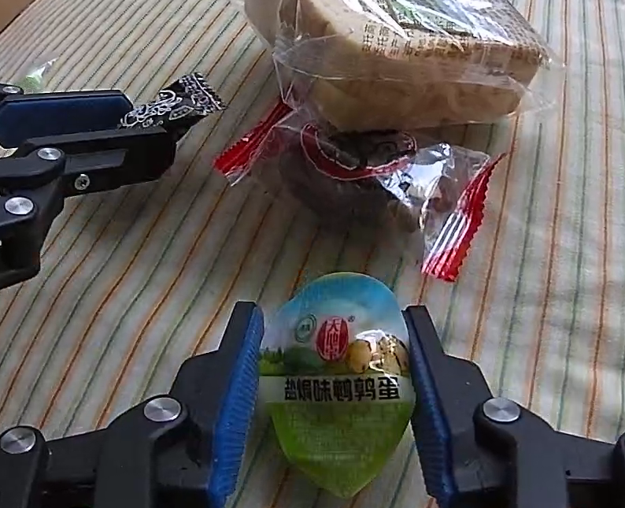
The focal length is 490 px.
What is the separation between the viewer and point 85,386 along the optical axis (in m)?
0.14

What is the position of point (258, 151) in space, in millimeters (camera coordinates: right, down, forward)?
(-17, -31, 146)

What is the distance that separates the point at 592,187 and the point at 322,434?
123 millimetres

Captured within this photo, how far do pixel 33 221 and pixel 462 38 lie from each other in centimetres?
12.2

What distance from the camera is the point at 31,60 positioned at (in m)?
0.23

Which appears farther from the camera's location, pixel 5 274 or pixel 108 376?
pixel 108 376

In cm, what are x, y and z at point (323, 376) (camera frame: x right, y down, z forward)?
(0.2, 2.7, 10.5)

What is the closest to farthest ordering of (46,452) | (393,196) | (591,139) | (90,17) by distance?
1. (46,452)
2. (393,196)
3. (591,139)
4. (90,17)

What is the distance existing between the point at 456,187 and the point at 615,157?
3.02 inches

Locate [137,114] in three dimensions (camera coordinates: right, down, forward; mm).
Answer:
(-64, -49, 162)

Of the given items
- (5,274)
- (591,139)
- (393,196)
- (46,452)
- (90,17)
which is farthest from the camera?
(90,17)

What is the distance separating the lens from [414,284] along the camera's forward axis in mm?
142

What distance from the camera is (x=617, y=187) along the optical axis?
0.15 metres

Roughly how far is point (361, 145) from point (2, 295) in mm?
140

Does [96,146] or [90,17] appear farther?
[90,17]

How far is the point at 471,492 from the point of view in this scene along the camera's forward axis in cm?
6.8

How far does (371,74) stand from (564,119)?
9.3 cm

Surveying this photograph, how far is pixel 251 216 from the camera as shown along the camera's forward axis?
16.1cm

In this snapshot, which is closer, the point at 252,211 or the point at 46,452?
the point at 46,452

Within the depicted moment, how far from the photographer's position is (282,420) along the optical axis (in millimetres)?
111

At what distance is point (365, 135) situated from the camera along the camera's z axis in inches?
5.39

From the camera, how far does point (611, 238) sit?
0.14 m

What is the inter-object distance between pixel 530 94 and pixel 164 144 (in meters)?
0.14
